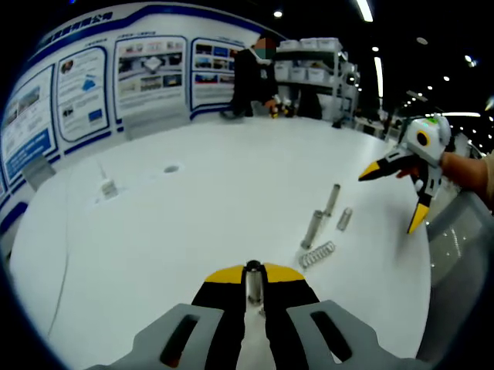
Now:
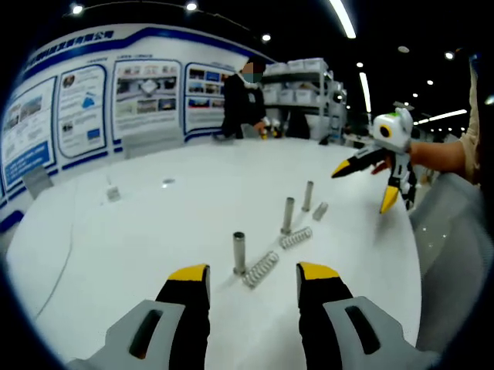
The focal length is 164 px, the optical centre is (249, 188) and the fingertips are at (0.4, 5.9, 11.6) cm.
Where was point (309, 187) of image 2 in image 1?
[336, 191]
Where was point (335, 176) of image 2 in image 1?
[362, 180]
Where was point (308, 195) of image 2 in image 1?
[333, 199]
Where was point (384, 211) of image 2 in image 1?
[411, 231]
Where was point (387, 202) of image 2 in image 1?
[416, 221]
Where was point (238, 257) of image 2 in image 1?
[255, 286]
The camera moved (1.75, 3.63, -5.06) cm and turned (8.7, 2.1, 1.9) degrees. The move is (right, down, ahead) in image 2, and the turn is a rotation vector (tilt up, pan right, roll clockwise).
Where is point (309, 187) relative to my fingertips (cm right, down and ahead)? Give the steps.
Match in image 1: (336, 191)
Lens distortion: small
Corrected for the turn = (336, 191) rotated by (-8.7, -2.1, -1.9) degrees = (330, 213)
Shift in y = 213 - 187 = 26 px
Pixels from centre = 213 - 188 = 25 px
Depth = (focal length * move down - pixels from centre * move ahead) / shift = (164 * 3.63 - 25 * (-5.06)) / 26 = (595.32 - (-126.5)) / 26 = 721.82 / 26 = 27.8 cm
Right of the camera ~ 10.7 cm
Down from the camera ~ -0.2 cm
Offset = (right, down, depth) - fingertips = (10.7, -0.2, 27.8) - (0.4, 5.9, 11.6) = (10.3, -6.1, 16.2) cm
Between the fingers? no
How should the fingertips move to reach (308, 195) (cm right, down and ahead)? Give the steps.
Match in image 1: (333, 199)
Lens distortion: small
Corrected for the turn = (333, 199) rotated by (-8.7, -2.1, -1.9) degrees = (328, 221)
Shift in y = 221 - 195 = 26 px
Pixels from centre = 221 - 188 = 33 px
Depth = (focal length * move down - pixels from centre * move ahead) / shift = (164 * 3.63 - 33 * (-5.06)) / 26 = (595.32 - (-166.98)) / 26 = 762.3 / 26 = 29.3 cm
Right of the camera ~ 11.0 cm
Down from the camera ~ 1.2 cm
Offset = (right, down, depth) - fingertips = (11.0, 1.2, 29.3) - (0.4, 5.9, 11.6) = (10.6, -4.7, 17.7) cm
Between the fingers? no
